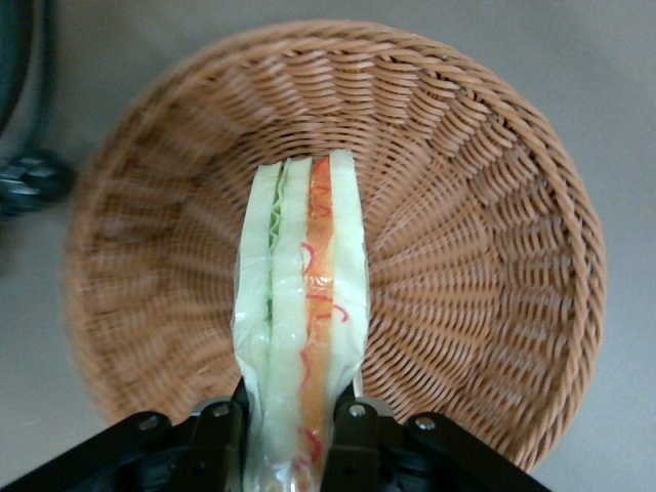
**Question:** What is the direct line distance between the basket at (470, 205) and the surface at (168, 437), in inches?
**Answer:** The straight-line distance between the basket at (470, 205) and the surface at (168, 437) is 7.9 inches.

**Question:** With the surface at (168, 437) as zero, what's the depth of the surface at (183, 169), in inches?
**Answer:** The surface at (183, 169) sits deeper in the scene than the surface at (168, 437), by 5.1 inches.

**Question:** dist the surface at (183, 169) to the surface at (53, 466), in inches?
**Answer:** Straight-line distance, the surface at (183, 169) to the surface at (53, 466): 7.1 inches.

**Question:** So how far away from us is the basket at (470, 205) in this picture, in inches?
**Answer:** The range from the camera to the basket at (470, 205) is 9.5 inches.

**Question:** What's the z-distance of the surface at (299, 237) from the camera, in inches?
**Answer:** The surface at (299, 237) sits 5.5 inches from the camera.

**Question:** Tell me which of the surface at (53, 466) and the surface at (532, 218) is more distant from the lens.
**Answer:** Between the surface at (53, 466) and the surface at (532, 218), the object deeper in the scene is the surface at (532, 218).

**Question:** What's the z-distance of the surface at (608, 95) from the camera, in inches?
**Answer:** The camera depth at the surface at (608, 95) is 9.4 inches.

